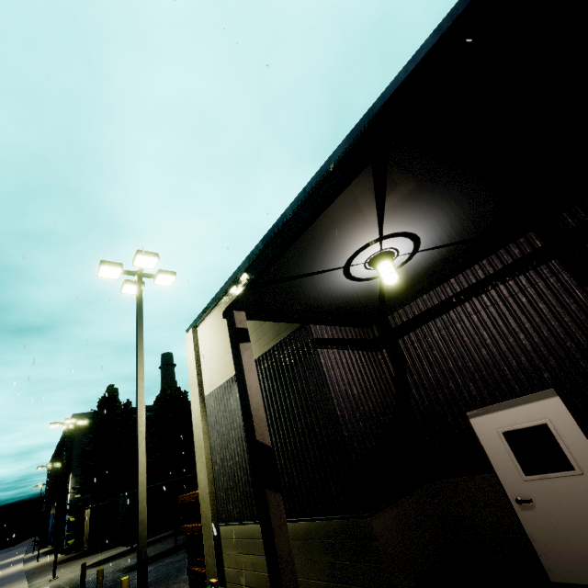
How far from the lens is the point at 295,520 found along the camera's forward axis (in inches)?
228

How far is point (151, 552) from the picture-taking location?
1884 centimetres

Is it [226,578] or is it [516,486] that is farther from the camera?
[226,578]

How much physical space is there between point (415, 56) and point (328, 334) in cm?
517

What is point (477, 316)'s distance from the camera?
5.59 metres

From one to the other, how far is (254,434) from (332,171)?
518 cm

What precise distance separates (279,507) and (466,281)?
509cm

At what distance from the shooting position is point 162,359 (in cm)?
6153

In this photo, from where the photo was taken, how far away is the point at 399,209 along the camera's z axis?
3.63 meters

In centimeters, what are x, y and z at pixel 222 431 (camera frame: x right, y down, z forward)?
(-206, 397, 849)

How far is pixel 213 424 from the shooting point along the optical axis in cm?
898

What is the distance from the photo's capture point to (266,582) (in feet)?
20.7

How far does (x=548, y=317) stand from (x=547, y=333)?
27cm

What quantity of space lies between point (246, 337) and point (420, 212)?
10.1 ft

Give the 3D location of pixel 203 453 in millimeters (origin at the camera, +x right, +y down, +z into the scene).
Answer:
(-2722, 4795, 8844)

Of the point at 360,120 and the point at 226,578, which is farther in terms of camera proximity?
the point at 226,578

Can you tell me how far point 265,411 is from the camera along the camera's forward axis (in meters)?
7.03

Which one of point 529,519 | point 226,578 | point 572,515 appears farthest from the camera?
point 226,578

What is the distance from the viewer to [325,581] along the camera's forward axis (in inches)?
202

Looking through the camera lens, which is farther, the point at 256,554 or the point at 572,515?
the point at 256,554

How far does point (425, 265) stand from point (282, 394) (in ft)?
13.3

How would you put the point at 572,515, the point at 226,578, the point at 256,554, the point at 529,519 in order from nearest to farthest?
the point at 572,515, the point at 529,519, the point at 256,554, the point at 226,578

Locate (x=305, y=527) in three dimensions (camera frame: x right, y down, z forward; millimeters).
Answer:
(220, 4486, 5641)
